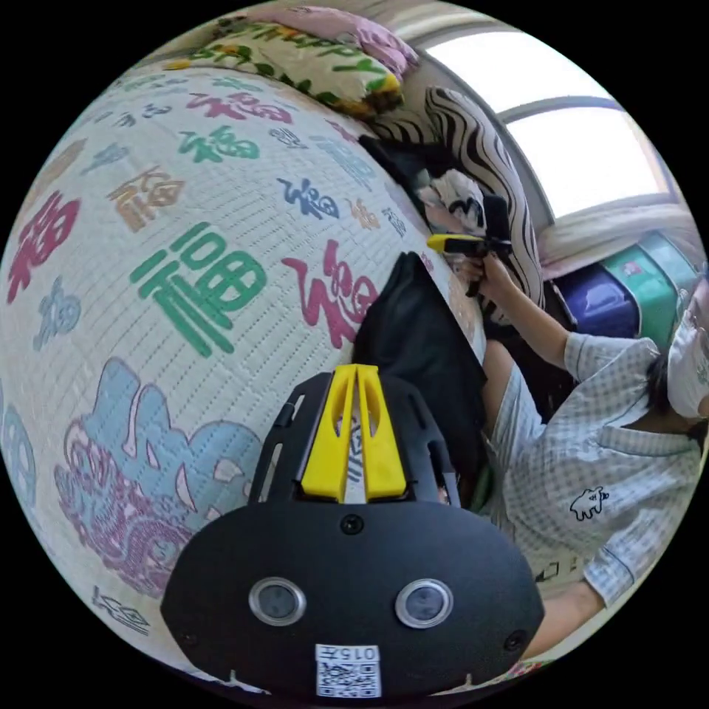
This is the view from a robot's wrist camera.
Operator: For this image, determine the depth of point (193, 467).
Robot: It's 9.9 cm away.
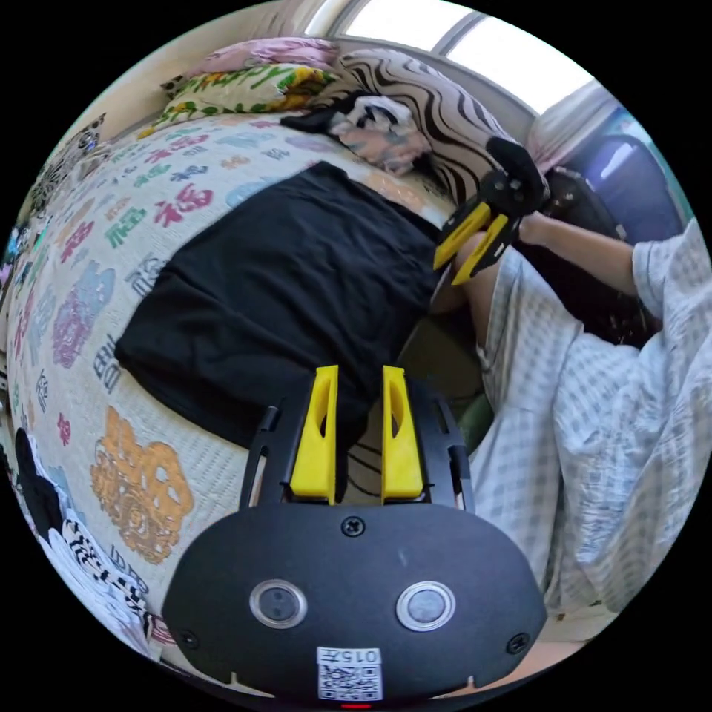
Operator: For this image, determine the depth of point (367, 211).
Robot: It's 31.3 cm away.
